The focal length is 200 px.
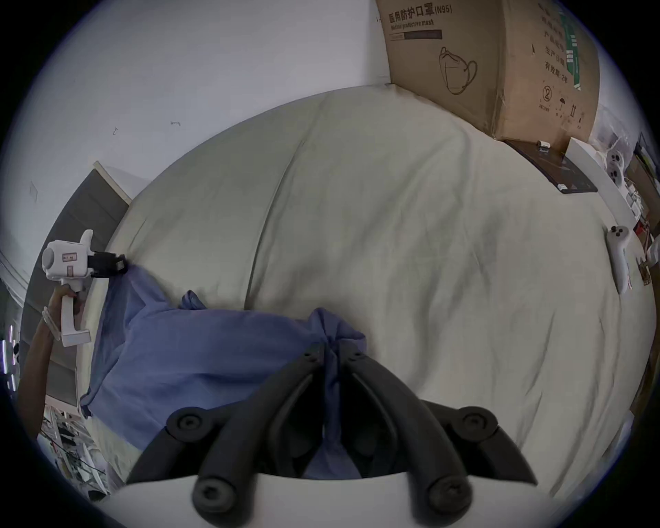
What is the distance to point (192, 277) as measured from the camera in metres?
0.205

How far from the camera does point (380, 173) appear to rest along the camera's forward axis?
0.216 metres

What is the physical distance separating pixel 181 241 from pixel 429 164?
379mm

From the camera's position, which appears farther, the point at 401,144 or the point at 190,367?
the point at 401,144

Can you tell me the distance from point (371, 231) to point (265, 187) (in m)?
0.174

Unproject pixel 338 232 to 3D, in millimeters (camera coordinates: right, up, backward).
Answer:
(8, 31, -185)

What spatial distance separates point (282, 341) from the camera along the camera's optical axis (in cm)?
14.3

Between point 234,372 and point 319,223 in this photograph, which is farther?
point 319,223

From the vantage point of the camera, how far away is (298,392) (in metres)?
0.066

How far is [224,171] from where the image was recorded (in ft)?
1.114

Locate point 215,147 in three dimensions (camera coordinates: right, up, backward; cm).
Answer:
(-36.8, 37.4, -48.4)

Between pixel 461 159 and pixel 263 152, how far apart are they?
34.7cm

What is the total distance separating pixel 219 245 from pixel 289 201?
104 mm

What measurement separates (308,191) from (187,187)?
364 millimetres

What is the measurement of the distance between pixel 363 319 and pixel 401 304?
3.1 cm

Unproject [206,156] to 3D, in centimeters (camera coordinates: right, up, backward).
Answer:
(-38.2, 33.3, -46.3)

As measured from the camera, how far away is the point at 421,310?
0.132 metres

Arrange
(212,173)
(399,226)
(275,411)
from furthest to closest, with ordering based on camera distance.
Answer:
(212,173) → (399,226) → (275,411)

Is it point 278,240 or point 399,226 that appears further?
point 278,240

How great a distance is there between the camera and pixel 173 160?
2.174 ft

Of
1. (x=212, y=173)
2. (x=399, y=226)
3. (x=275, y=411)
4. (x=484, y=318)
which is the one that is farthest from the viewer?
(x=212, y=173)

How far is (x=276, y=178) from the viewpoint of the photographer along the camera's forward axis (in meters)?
0.262

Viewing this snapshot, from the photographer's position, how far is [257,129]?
443 mm
